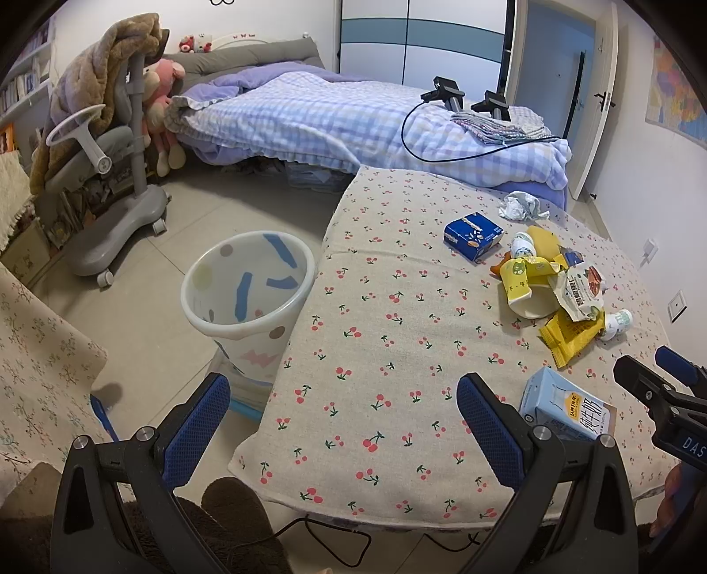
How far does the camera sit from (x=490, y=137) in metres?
0.47

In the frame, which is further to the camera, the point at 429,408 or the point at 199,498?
the point at 199,498

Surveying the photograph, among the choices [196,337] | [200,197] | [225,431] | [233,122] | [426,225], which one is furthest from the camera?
[200,197]

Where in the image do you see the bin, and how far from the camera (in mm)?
[248,300], 479 mm

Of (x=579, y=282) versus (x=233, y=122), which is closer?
(x=579, y=282)

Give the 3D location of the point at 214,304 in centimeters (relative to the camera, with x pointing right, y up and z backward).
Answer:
(-21.4, -0.9, -40.7)

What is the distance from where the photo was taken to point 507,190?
508mm

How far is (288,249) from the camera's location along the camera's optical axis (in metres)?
0.40

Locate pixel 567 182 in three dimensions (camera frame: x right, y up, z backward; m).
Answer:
(0.475, 0.249, -0.399)

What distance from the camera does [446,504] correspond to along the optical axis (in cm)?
16.1

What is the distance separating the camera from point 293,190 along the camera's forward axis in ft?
3.65

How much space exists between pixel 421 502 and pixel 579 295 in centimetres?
30.0

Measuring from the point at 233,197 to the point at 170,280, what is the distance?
51.9 cm

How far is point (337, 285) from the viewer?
12.63 inches

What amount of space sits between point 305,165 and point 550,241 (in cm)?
96.0

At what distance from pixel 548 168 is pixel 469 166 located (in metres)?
0.18

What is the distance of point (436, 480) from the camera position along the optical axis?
174mm

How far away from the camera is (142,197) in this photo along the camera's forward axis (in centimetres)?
91.2
